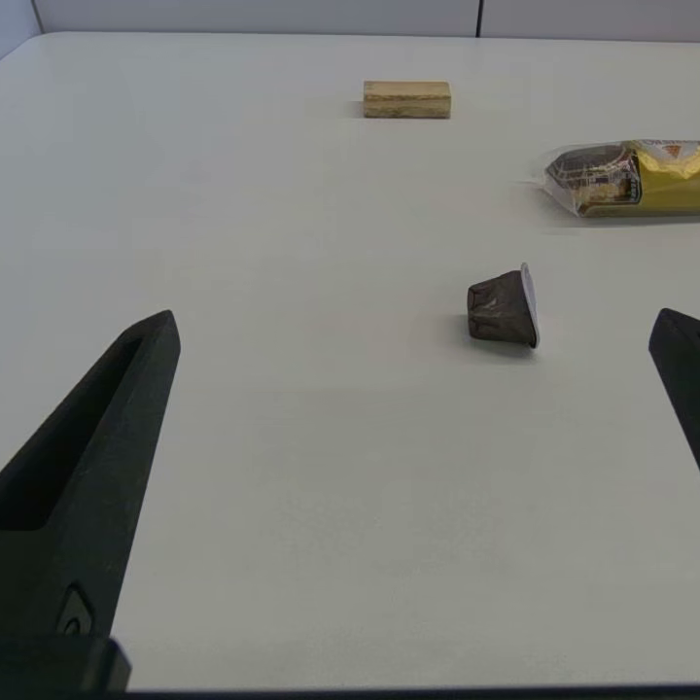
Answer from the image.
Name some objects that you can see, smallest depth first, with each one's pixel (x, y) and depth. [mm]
1. brown coffee capsule: [501, 308], 253 mm
2. wooden block: [381, 98], 423 mm

